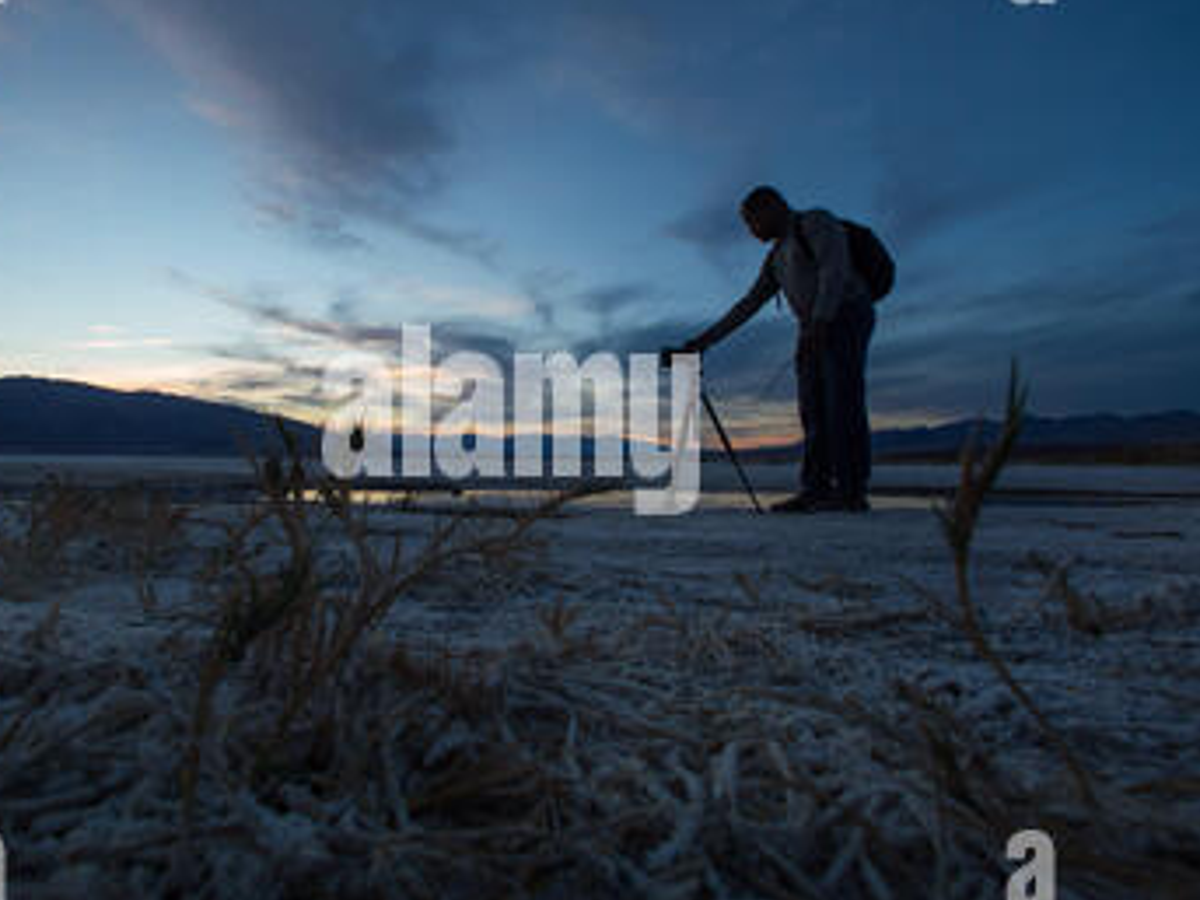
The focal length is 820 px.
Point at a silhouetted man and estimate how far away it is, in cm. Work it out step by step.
Pixel: (816, 344)
Endpoints: (771, 187), (848, 509)
Apparent size = sqrt((848 - 771)**2 + (509 - 187)**2) = 331 px
Actual size ~ 168.4 cm
Depth = focal length * actual size / apparent size = 820 * 168.4 / 331 = 417.2 cm
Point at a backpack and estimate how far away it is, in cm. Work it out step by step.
Pixel: (862, 257)
Endpoints: (795, 218), (890, 278)
Apparent size = sqrt((890 - 795)**2 + (278 - 218)**2) = 112 px
Actual size ~ 58.9 cm
Depth = focal length * actual size / apparent size = 820 * 58.9 / 112 = 431.2 cm
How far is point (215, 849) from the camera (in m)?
1.115
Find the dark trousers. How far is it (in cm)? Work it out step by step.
Pixel: (837, 404)
Endpoints: (830, 492), (848, 302)
Apparent size = sqrt((848 - 830)**2 + (492 - 302)**2) = 191 px
Actual size ~ 96.5 cm
Depth = focal length * actual size / apparent size = 820 * 96.5 / 191 = 414.3 cm
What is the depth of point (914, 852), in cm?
116.0
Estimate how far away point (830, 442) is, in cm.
420.6
